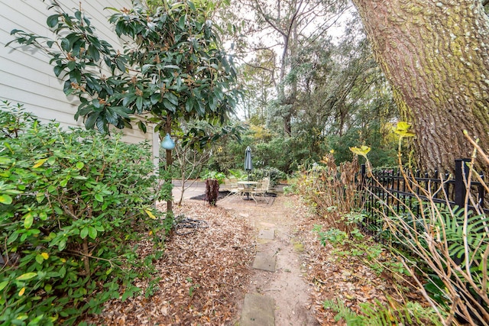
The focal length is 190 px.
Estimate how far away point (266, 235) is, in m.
3.549
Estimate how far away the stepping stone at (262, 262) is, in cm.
264.8
